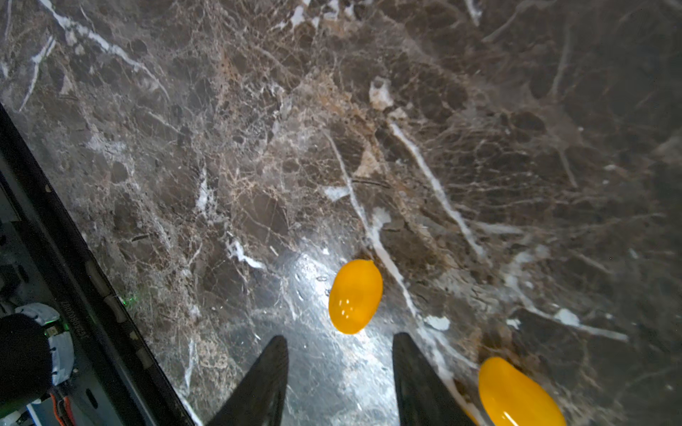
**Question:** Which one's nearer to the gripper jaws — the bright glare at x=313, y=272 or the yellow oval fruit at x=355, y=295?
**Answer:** yellow oval fruit

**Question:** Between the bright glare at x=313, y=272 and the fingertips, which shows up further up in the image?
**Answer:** the bright glare at x=313, y=272

